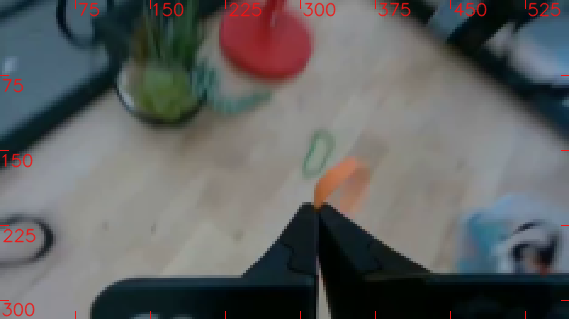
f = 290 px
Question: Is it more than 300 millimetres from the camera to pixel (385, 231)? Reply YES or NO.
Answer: YES.

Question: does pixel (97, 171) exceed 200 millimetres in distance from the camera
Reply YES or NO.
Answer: YES.

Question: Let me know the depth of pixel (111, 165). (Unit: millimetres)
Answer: It's roughly 347 millimetres from the lens.

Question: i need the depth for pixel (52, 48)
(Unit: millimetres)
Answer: Roughly 373 millimetres.

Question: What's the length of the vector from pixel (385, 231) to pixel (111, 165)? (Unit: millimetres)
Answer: Approximately 365 millimetres.

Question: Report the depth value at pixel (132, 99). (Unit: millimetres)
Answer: 313 millimetres or so.

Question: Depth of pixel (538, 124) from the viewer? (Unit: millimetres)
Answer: Maybe 550 millimetres.

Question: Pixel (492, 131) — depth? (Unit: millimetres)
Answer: It's roughly 515 millimetres from the lens.

